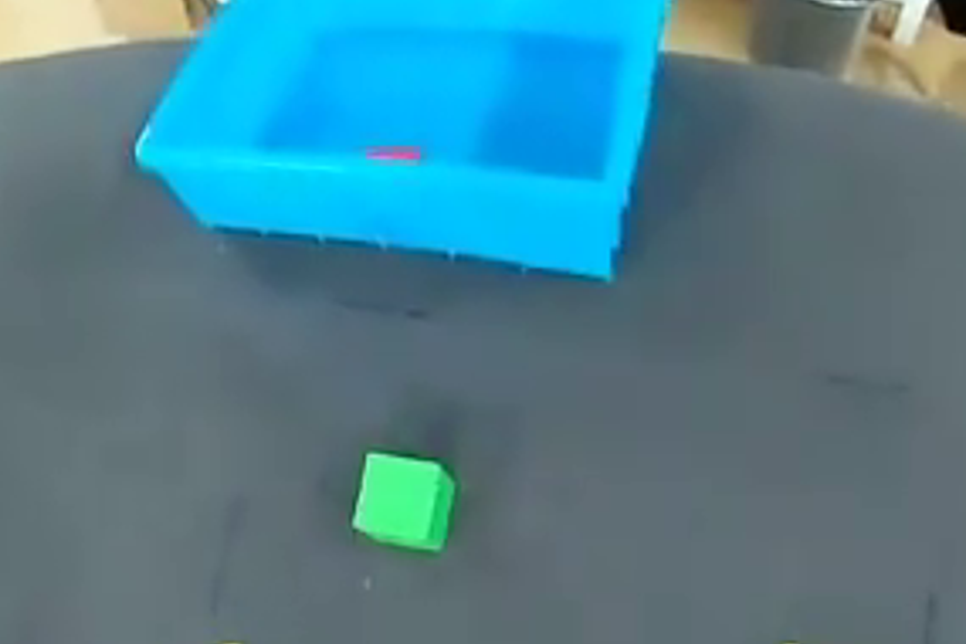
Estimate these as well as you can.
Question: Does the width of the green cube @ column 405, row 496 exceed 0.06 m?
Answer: nope

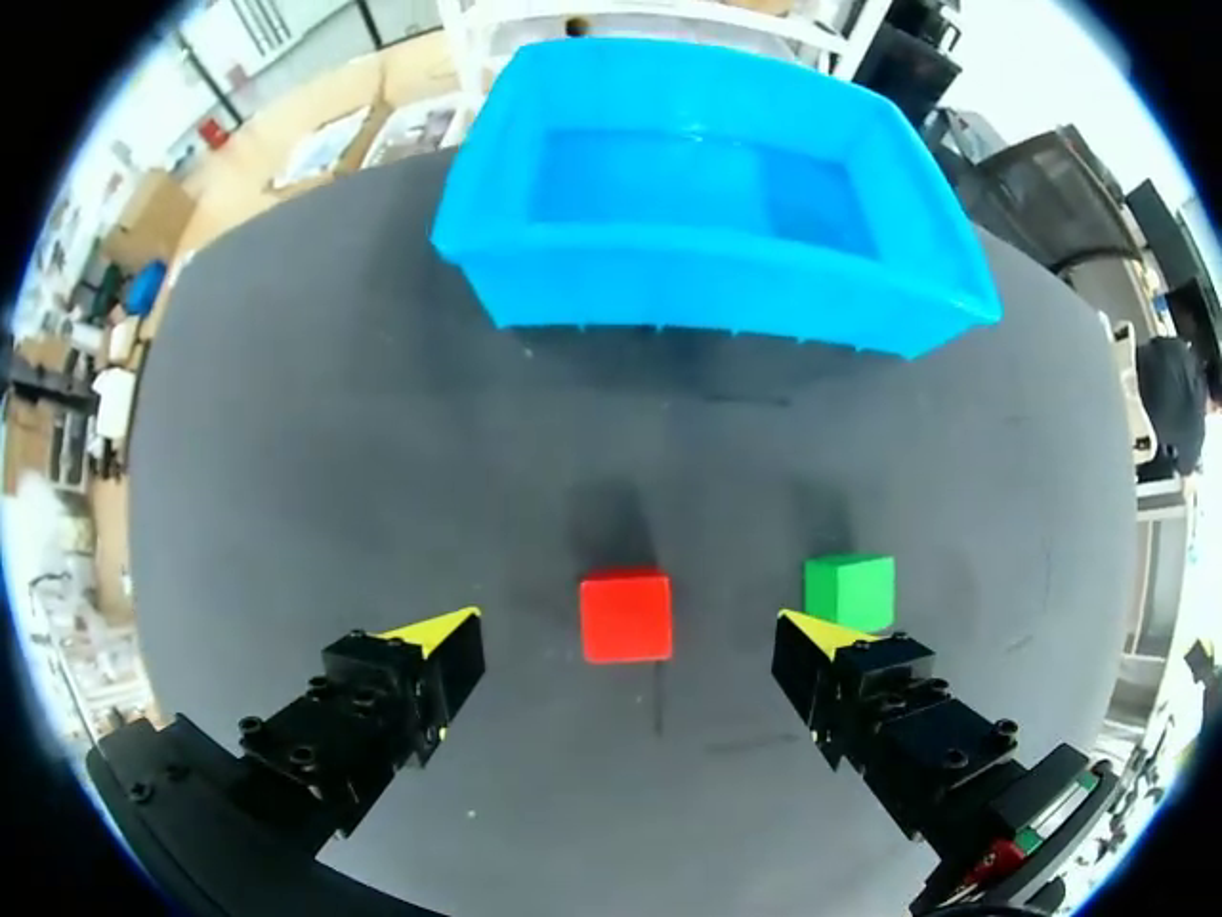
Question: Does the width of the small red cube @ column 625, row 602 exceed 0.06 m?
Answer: nope

